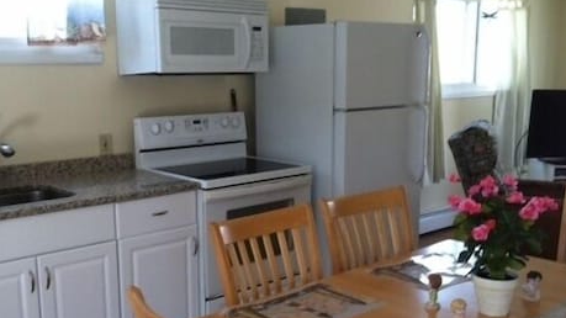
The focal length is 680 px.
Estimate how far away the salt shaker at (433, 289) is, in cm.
184.4
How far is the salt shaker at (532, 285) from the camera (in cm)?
193.2
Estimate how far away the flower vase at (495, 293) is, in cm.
177.7
